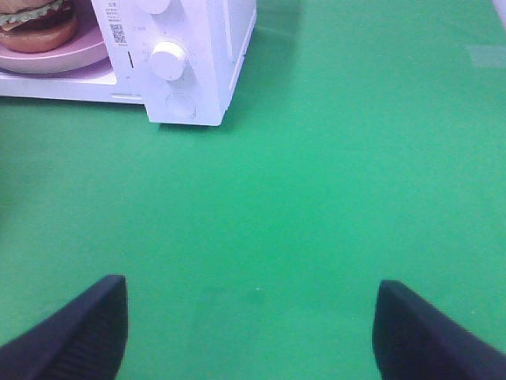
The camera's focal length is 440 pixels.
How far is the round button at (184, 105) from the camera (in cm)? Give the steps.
Real span: about 3.4 cm
Edge pixels: (166, 105), (195, 105)
Apparent span = 195 - 166 = 29 px
Depth = focal length * real span / apparent span = 440 * 3.4 / 29 = 51.6 cm
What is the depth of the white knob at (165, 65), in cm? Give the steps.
Real span: about 3.8 cm
Edge pixels: (160, 77), (176, 44)
Apparent span = sqrt((176 - 160)^2 + (77 - 44)^2) = 37 px
Depth = focal length * real span / apparent span = 440 * 3.8 / 37 = 45.2 cm
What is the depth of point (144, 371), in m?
0.354
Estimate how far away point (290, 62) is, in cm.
62.7
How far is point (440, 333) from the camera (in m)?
0.091
